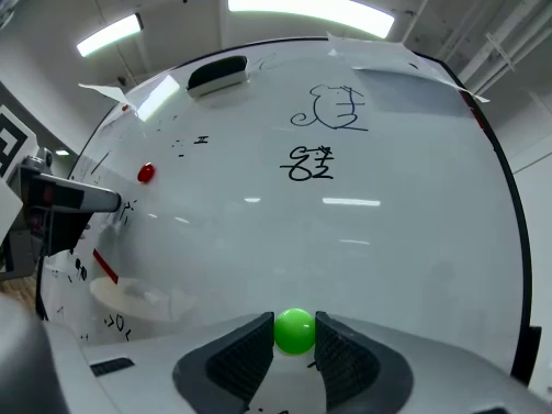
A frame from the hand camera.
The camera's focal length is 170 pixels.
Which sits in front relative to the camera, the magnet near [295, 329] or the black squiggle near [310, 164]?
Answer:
The magnet
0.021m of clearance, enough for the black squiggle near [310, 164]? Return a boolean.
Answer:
False
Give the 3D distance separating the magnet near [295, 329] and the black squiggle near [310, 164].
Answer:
0.140m
